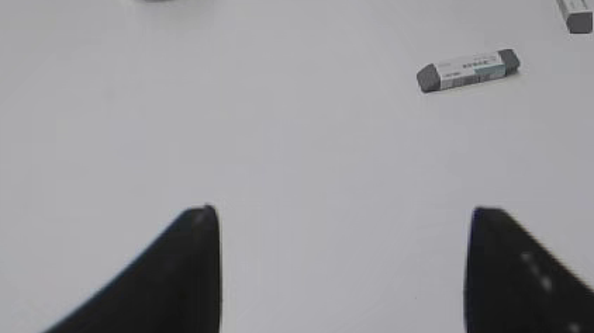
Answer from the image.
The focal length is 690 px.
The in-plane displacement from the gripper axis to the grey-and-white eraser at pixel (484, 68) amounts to 9.5 cm right and 8.2 cm down.
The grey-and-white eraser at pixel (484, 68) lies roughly 33.3 cm from the fingertips.
